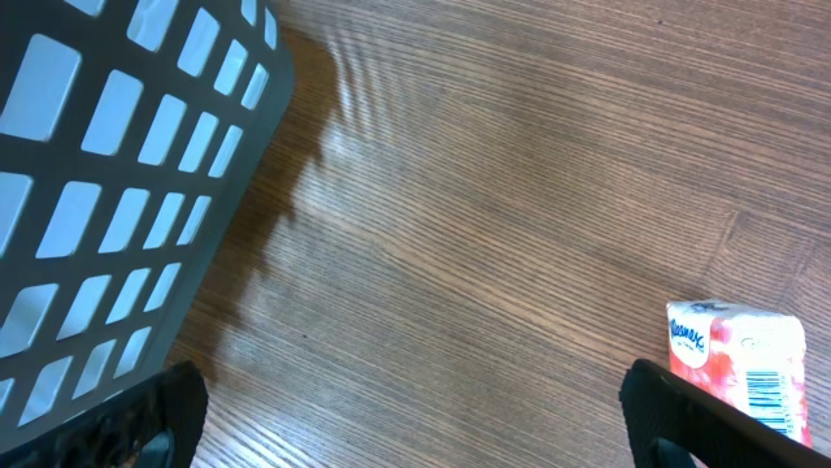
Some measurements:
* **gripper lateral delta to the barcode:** 135 mm to the right
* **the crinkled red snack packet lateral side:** Right
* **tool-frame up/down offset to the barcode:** 49 mm down
